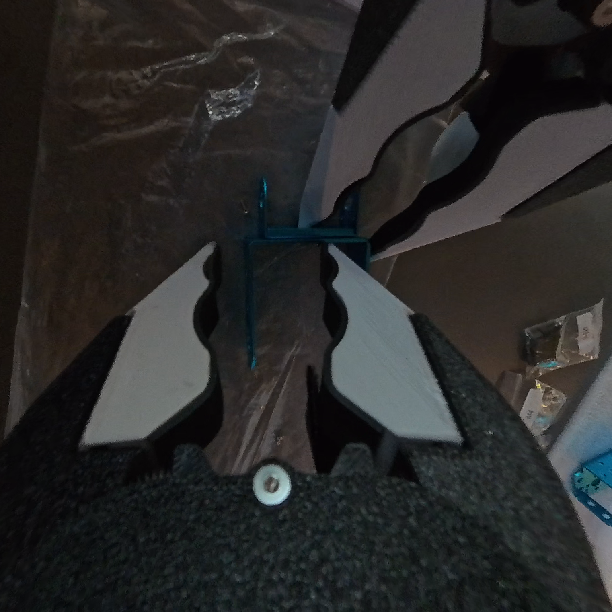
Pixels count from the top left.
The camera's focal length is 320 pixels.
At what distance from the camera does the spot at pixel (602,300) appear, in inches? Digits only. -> 9.2
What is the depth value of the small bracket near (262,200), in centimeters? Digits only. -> 14.8
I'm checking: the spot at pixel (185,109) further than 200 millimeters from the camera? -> no
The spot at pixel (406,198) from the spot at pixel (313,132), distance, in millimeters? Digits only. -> 61
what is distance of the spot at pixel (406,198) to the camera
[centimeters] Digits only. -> 17.3
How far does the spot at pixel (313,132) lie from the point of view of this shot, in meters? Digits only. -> 0.148
